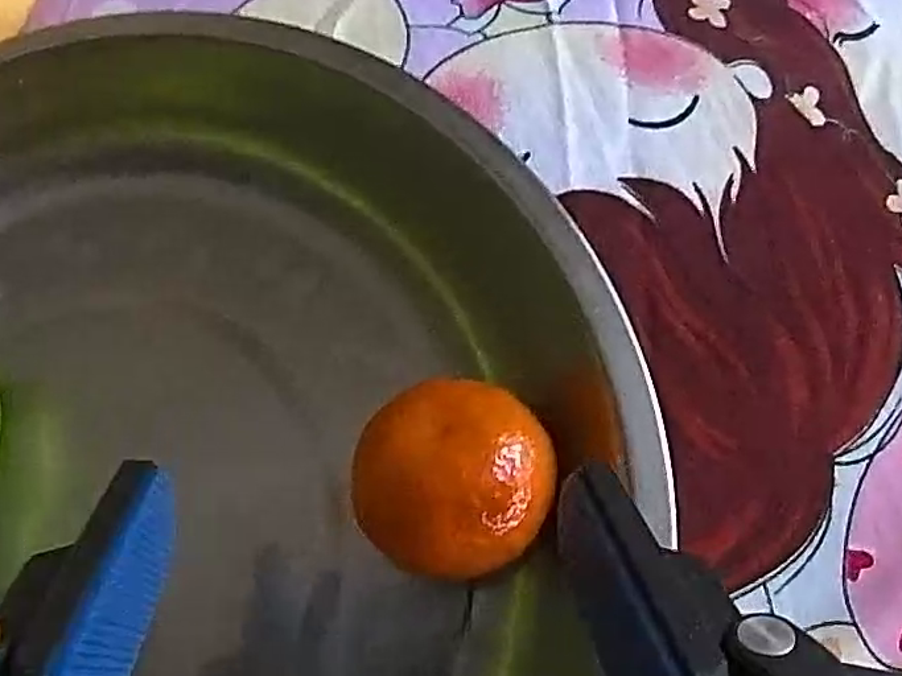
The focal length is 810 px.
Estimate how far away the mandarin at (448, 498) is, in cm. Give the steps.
Real size ≈ 3.7 cm
Endpoints: (426, 577), (483, 379)
Apparent size = sqrt((483 - 426)^2 + (577 - 379)^2) = 206 px
Distance from the camera = focal length * real size / apparent size = 810 * 3.7 / 206 = 14.5 cm
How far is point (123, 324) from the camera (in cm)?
18.8
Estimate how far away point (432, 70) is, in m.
0.20
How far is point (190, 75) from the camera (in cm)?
18.9
